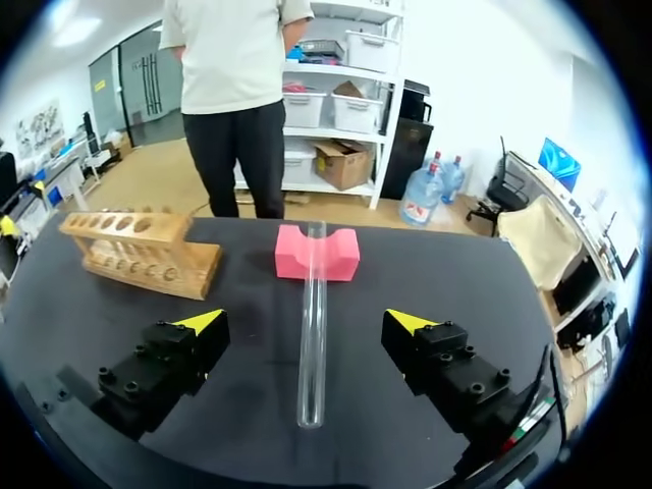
Input: Not the pixel distance, the real one: how far is the tube at [311, 346] from the surface at [486, 217]? Answer in a sentence.
Output: Taking depth into account, the tube at [311, 346] and the surface at [486, 217] are 2.25m apart.
Input: Tell me the distance from the viewpoint to the tube at [311, 346]. Answer in a sentence.
Output: The tube at [311, 346] has a depth from the camera of 0.17m.
Input: Determine whether the surface at [398, 158] is positioned at a distance of less than 3.3m from the camera.
Output: yep
Input: What's the camera depth reading for the surface at [396, 284]? Answer in a sentence.
Output: The distance between the camera and the surface at [396, 284] comes out to 0.23m.
Input: Give me the depth of the surface at [473, 118]. Answer in a sentence.
Output: The distance between the camera and the surface at [473, 118] comes out to 1.36m.
